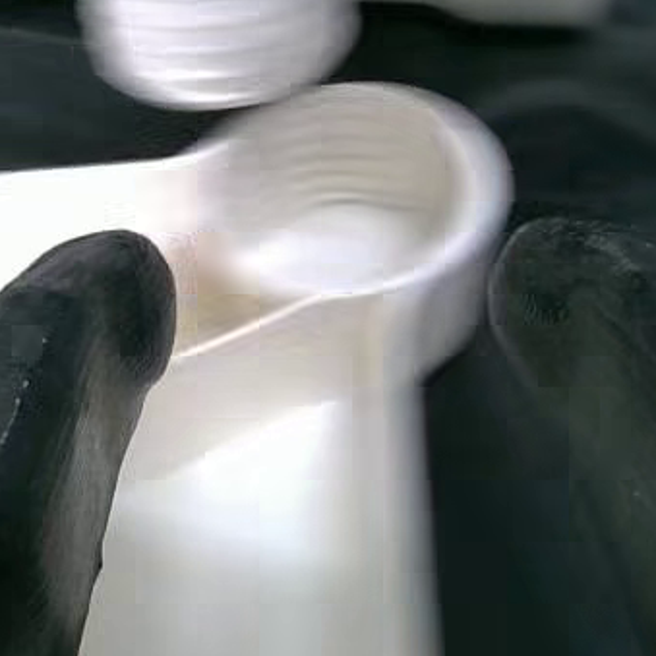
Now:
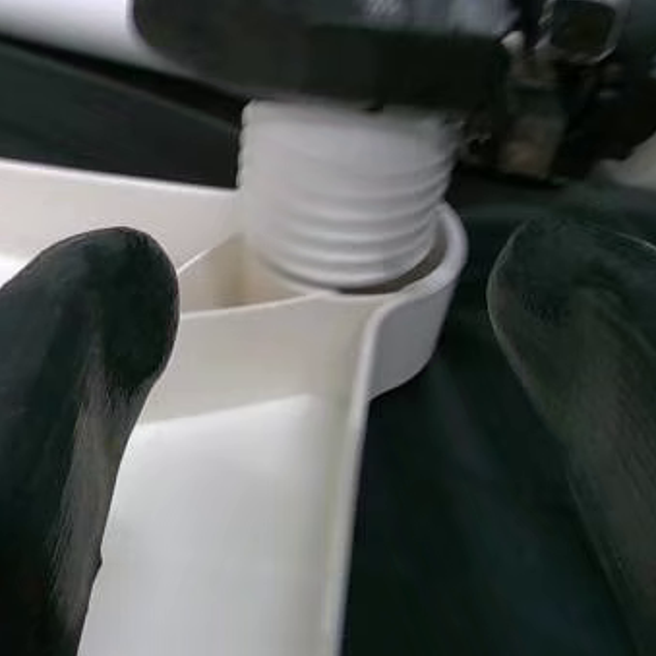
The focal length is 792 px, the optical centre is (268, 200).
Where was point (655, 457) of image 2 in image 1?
on the gripper
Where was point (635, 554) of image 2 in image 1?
on the gripper
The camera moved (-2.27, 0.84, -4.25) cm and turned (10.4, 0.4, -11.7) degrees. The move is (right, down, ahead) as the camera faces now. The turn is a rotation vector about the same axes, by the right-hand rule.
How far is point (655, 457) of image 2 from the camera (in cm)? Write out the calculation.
Same point in image 1: it moves with the camera, so can't triangulate
Depth ≈ 6.7 cm
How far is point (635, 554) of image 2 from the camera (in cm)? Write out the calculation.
Same point in image 1: it moves with the camera, so can't triangulate
Depth ≈ 7.0 cm
